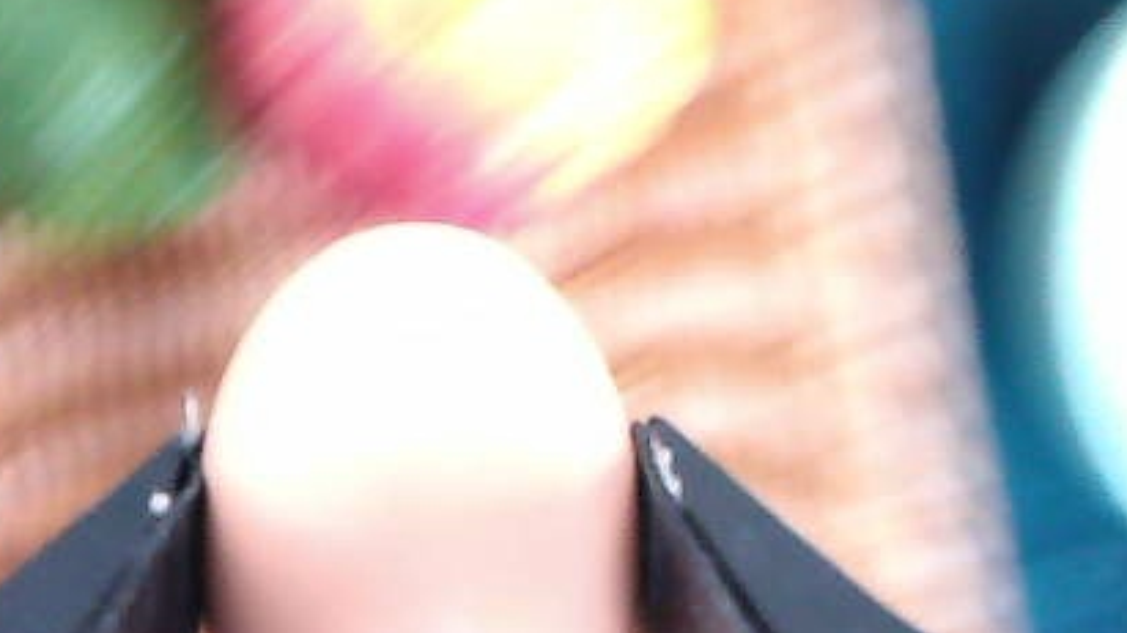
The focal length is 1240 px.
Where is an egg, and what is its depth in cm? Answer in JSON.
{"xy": [418, 461], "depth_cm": 10.7}
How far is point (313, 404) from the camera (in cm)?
10.9
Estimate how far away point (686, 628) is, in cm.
10.3
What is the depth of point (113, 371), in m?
0.248
